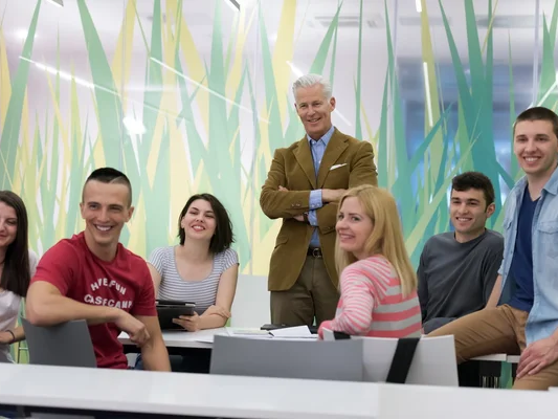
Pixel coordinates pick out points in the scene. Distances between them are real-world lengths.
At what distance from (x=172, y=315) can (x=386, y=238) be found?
1.03 meters

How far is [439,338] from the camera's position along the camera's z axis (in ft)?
5.73

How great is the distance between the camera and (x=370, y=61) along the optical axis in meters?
5.40

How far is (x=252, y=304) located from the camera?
4815 millimetres

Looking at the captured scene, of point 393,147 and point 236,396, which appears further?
point 393,147

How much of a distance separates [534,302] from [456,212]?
84 cm

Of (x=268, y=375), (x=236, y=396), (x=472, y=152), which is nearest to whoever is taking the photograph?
(x=236, y=396)

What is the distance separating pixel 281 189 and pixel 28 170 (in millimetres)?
2954

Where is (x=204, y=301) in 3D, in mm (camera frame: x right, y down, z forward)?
(-351, 433, 3712)

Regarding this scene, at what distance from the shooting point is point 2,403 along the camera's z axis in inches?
45.2

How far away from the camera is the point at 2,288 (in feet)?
10.6

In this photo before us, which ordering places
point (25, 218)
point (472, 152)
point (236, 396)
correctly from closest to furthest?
1. point (236, 396)
2. point (25, 218)
3. point (472, 152)

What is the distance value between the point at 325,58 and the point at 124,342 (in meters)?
3.20

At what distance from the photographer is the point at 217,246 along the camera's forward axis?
387 centimetres

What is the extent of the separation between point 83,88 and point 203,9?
1.09 m

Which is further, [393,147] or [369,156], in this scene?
[393,147]

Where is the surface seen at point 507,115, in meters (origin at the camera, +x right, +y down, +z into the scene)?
(1.50, -0.62, 5.15)

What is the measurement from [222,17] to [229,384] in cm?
471

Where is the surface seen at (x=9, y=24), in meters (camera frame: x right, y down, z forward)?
(-2.07, -1.42, 6.06)

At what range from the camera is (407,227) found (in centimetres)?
529

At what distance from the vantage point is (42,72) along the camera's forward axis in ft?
19.7

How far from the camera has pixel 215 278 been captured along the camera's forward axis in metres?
3.77

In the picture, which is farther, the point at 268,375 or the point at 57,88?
the point at 57,88
